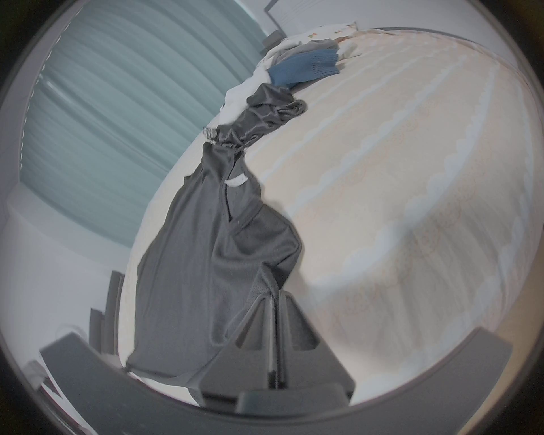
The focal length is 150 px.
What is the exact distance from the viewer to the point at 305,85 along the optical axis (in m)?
0.28

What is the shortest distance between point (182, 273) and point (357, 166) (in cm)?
28.2

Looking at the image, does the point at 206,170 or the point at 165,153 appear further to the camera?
the point at 165,153

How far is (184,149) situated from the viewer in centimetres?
135.5

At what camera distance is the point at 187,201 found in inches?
13.00

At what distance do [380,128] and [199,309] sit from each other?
29.9cm

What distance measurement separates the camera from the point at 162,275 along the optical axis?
26.1 cm

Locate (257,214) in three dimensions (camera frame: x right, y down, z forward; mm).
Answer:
(-13, -3, 133)

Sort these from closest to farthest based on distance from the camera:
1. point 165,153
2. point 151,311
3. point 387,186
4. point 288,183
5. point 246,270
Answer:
point 387,186 < point 246,270 < point 288,183 < point 151,311 < point 165,153

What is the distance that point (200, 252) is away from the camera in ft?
0.67

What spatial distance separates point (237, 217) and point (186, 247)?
0.16m

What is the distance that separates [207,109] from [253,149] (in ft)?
4.72

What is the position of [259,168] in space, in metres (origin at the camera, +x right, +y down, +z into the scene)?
(-0.018, -0.073, 0.212)

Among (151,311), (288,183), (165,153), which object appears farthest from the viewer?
(165,153)

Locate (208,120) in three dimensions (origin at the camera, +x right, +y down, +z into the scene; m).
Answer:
(-0.646, -0.975, 1.247)

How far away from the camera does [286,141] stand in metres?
0.20

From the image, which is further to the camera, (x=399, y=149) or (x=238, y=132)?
(x=238, y=132)

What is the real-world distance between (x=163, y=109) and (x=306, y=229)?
1734 mm

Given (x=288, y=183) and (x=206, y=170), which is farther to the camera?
(x=206, y=170)

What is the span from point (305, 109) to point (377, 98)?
0.12 m

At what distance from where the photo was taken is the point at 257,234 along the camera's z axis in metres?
0.13

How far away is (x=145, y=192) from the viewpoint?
1460 millimetres

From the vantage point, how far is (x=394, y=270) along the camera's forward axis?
0.07 meters
